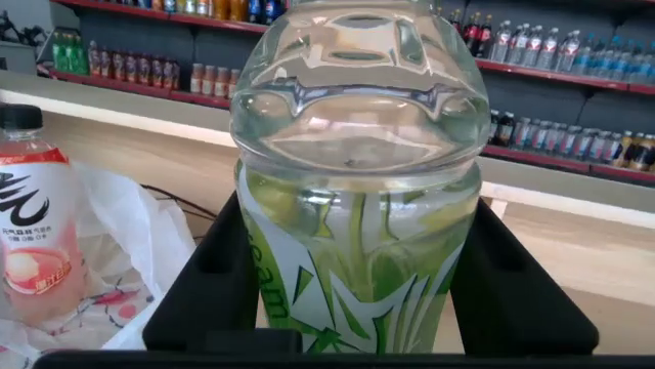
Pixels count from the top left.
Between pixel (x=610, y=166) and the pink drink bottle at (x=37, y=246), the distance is 1975 mm.
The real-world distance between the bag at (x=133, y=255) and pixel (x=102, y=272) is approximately 46 mm.
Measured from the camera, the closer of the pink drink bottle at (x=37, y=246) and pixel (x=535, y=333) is pixel (x=535, y=333).
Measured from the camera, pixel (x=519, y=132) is 1614 mm away.
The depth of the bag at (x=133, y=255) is 378 mm.
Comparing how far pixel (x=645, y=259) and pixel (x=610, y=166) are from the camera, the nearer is pixel (x=645, y=259).
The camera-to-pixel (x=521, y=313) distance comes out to 67 mm.
